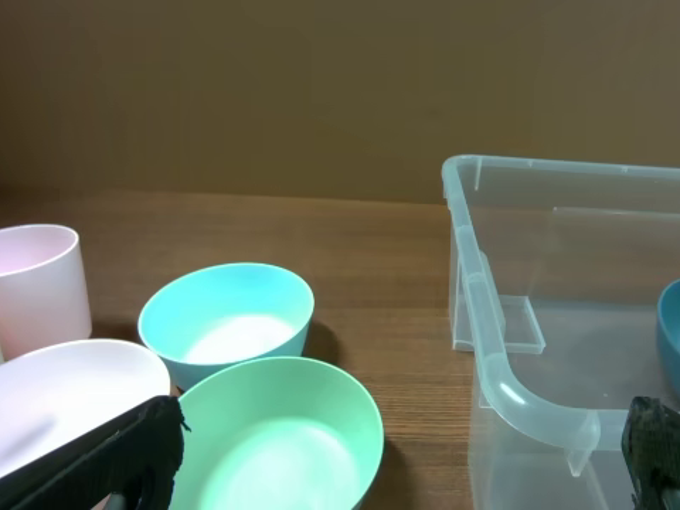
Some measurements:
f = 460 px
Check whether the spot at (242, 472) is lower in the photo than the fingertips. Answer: Yes
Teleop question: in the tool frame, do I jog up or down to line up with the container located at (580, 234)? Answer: Down
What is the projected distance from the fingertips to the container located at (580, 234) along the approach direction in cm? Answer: 29.4 cm
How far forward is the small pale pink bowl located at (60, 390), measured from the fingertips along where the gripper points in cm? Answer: 14.9 cm
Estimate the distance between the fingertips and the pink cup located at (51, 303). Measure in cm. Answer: 32.3 cm
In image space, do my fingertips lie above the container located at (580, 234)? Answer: No
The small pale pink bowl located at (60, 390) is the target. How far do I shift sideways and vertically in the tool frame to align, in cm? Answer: Left by 21.8 cm; down by 13.0 cm
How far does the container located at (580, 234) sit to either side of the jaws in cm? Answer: Right by 15.0 cm
